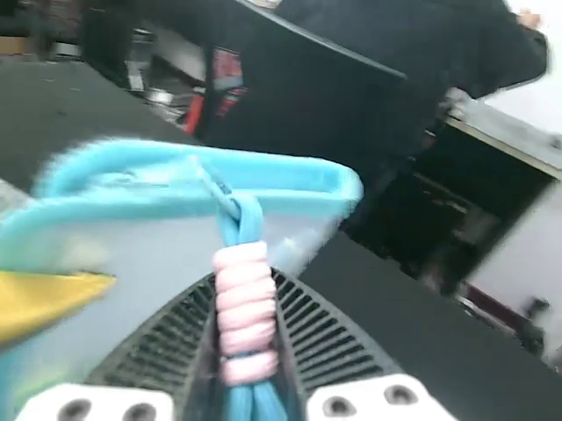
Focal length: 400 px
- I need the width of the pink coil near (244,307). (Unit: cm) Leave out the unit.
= 1.6
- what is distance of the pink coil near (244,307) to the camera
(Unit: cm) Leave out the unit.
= 11.0
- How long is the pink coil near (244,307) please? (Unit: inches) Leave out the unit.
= 1.5
